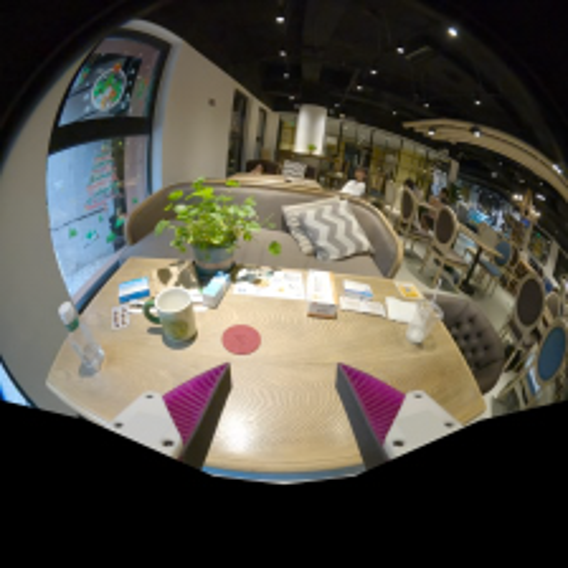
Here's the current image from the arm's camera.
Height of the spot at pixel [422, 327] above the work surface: 57 mm.
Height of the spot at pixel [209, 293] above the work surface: 40 mm.
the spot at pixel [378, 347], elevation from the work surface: 0 mm.
